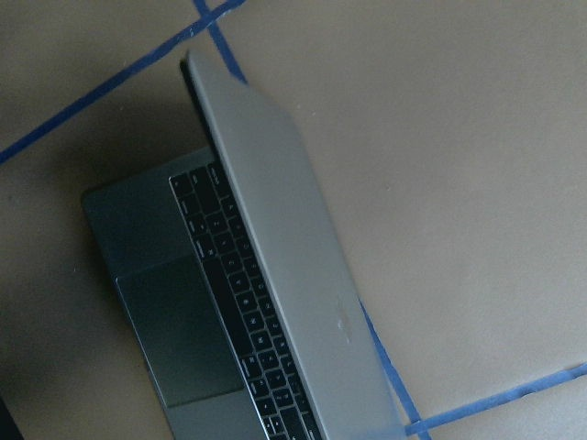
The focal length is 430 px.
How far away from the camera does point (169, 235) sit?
395 millimetres

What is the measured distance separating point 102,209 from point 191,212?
0.091 meters

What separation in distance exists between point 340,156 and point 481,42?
5.43 inches

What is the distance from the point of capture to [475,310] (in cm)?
35.6

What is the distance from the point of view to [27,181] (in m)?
0.420

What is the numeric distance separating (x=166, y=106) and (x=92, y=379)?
0.939ft

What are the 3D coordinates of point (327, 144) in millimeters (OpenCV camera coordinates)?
(29, -66, 361)

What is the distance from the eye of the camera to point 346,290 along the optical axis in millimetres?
322

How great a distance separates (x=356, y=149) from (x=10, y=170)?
34.0 cm

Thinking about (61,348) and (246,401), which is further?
(61,348)

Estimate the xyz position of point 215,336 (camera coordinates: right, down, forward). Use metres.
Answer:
(-0.073, 0.107, 0.399)

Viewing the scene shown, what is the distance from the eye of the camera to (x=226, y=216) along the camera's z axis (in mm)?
382

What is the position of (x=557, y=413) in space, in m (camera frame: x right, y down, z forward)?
(0.220, 0.160, 0.354)

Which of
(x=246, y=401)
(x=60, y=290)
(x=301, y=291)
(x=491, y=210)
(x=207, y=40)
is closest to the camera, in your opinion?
(x=301, y=291)

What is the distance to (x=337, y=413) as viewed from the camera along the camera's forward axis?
0.621 ft

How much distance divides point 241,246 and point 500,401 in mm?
259

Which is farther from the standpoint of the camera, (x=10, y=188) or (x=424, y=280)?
(x=10, y=188)

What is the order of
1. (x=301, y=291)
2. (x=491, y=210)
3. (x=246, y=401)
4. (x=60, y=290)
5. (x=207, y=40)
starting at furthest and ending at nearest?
(x=60, y=290), (x=246, y=401), (x=207, y=40), (x=491, y=210), (x=301, y=291)

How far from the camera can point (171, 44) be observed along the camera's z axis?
1.229 ft

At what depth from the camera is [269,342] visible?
387 millimetres

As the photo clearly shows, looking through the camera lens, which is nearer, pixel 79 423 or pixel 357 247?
pixel 357 247

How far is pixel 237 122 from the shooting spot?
0.191 metres

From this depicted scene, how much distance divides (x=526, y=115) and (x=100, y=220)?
1.251 feet
